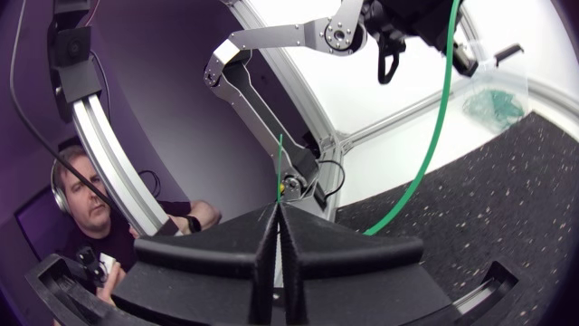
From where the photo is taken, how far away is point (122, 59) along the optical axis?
113.8 centimetres

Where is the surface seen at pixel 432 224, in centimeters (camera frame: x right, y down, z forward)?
(24.0, 11.3, 24.6)

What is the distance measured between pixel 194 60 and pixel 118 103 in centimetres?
106.2

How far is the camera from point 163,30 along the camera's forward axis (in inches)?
62.73

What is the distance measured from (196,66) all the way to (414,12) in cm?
218.5

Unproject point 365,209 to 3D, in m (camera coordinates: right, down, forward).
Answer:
(0.174, 0.118, 0.390)

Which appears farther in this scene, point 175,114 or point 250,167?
point 250,167

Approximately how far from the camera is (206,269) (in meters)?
0.038

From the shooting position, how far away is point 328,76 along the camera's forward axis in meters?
0.700

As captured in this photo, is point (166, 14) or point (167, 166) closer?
point (167, 166)

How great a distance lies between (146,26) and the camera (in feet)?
4.614

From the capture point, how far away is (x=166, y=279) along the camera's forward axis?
1.37 inches

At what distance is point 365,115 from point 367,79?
137mm

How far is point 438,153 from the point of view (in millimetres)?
384

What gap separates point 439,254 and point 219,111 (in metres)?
2.044

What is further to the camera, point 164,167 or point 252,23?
point 164,167

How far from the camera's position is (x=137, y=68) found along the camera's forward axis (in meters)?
1.259

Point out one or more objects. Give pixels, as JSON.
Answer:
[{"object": "tie", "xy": [430, 155]}]
